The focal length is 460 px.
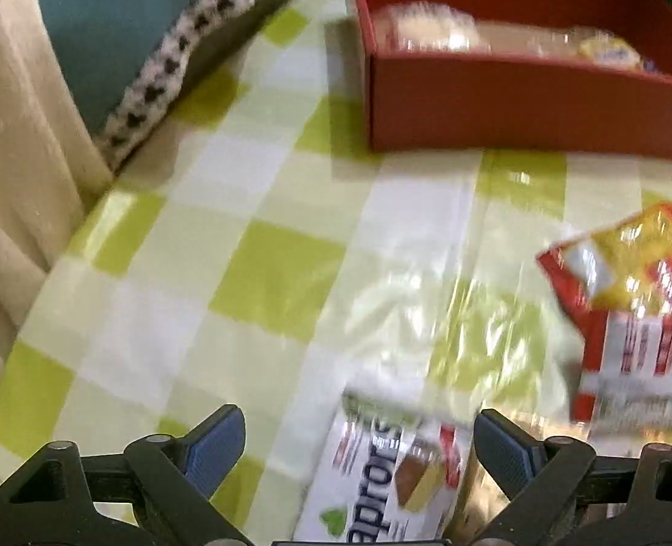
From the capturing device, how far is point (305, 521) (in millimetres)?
163

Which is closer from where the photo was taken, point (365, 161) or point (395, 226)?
point (395, 226)

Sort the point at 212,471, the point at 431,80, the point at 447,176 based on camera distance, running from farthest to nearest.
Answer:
the point at 447,176
the point at 431,80
the point at 212,471

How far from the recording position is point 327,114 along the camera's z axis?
0.942 ft

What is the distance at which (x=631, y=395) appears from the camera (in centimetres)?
17.5

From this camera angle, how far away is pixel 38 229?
0.719 ft

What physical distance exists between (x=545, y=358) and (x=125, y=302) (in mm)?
217

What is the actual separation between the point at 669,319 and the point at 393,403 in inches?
5.38

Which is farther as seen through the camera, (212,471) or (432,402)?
(432,402)

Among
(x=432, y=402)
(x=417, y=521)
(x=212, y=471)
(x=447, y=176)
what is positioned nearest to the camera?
(x=212, y=471)

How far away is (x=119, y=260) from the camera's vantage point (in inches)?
9.28

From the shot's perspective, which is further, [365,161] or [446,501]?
[365,161]

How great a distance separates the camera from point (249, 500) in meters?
0.180

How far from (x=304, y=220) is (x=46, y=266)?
0.523 ft

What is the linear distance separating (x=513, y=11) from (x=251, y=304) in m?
0.349

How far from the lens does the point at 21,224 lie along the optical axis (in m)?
0.210

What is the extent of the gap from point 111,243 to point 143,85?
91 millimetres

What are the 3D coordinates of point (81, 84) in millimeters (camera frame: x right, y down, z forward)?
(-134, -101, 199)

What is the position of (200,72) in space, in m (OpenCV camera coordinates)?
(-0.097, -0.144, 0.295)

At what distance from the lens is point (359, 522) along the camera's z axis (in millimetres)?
161

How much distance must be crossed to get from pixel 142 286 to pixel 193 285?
3.0 cm

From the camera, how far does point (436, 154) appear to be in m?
0.265

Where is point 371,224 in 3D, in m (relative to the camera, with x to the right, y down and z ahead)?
(0.018, -0.026, 0.242)
